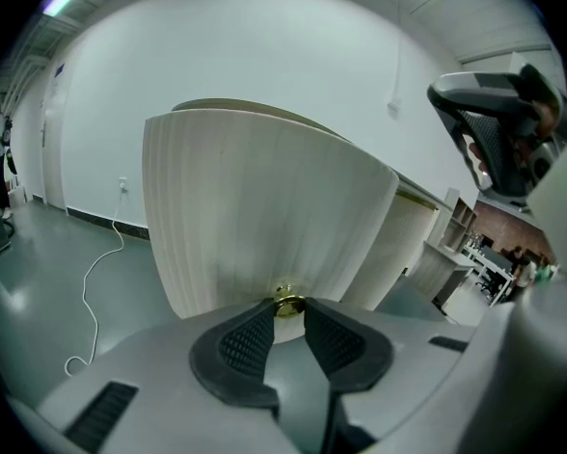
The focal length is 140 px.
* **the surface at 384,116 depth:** 69.7 cm.
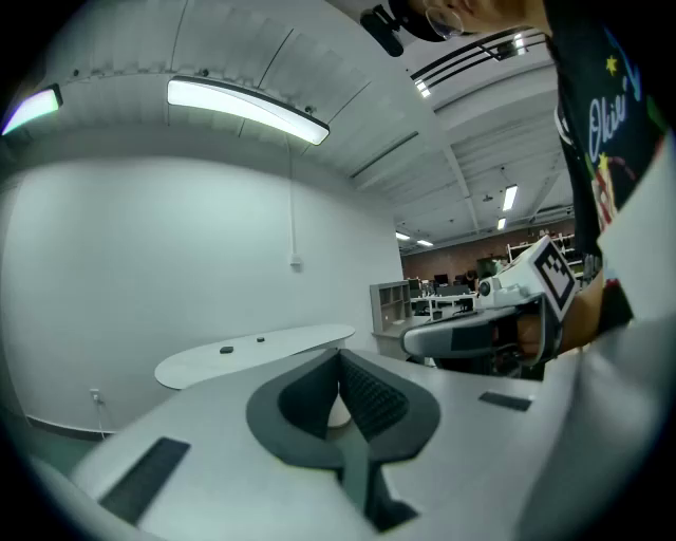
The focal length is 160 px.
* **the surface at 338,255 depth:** 176.6 cm.
